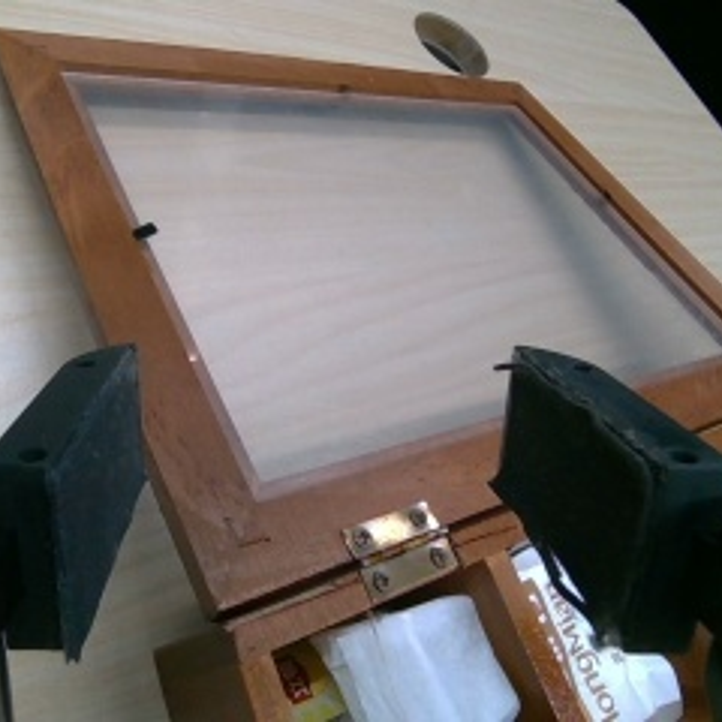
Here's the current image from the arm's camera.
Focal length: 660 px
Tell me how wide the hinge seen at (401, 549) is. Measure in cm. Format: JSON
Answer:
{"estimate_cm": 1.5}
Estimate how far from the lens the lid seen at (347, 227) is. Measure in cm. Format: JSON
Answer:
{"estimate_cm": 25.4}
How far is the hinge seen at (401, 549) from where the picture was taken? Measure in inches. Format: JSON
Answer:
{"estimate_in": 5.4}
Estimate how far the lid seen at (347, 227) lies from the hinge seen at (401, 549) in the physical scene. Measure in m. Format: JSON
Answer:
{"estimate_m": 0.149}
